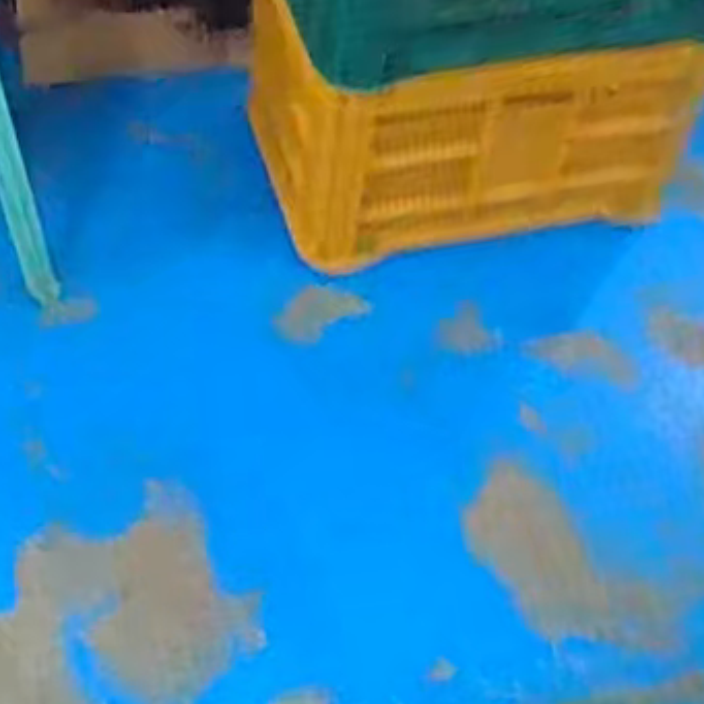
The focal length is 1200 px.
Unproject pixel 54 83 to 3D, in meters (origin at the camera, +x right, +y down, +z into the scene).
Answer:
(-0.450, -0.407, 1.776)

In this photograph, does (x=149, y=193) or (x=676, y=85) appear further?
(x=149, y=193)

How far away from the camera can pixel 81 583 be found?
121.1cm

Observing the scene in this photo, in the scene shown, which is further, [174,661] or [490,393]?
[490,393]

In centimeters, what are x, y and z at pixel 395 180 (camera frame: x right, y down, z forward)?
(4.9, -19.8, 138.8)

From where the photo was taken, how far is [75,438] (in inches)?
54.24

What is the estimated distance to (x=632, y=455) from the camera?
4.544 feet

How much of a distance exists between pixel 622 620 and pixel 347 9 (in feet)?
2.283

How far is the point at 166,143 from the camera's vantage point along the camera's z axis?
170.9cm

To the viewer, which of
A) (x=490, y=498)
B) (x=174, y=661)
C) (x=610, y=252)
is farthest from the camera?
(x=610, y=252)

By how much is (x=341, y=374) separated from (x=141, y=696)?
440 millimetres

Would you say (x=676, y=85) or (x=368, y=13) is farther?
(x=676, y=85)

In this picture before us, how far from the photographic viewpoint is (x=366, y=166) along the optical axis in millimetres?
1357

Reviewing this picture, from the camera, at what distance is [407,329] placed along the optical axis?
1.452 meters

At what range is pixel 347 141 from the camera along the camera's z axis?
1331mm

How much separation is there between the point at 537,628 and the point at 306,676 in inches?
9.88

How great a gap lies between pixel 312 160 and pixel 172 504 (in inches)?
17.35

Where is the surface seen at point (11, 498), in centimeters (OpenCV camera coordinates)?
(-38.0, 16.3, 131.5)

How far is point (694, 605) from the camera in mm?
1303

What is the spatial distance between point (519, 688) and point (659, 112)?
69.1 centimetres

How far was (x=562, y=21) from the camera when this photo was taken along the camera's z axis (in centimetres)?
129.5

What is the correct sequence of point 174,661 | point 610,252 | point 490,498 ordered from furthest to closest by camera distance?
1. point 610,252
2. point 490,498
3. point 174,661

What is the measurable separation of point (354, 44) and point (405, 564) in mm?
550
